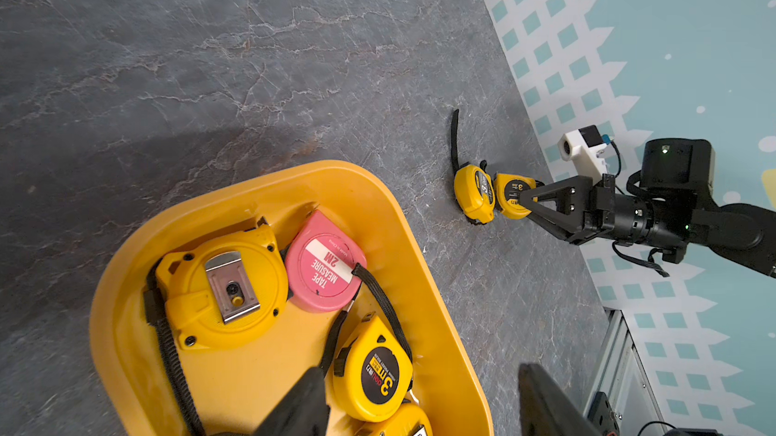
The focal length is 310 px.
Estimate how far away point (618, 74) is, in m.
0.543
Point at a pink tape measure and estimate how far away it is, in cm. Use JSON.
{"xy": [323, 256], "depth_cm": 22.2}
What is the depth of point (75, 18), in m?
0.182
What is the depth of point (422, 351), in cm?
25.3
